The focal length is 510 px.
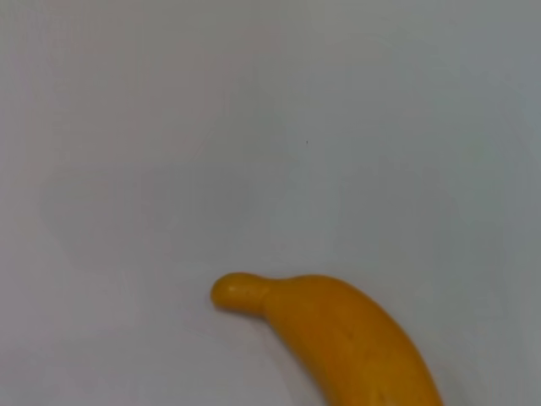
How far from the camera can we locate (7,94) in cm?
31.4

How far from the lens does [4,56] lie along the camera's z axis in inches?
12.57
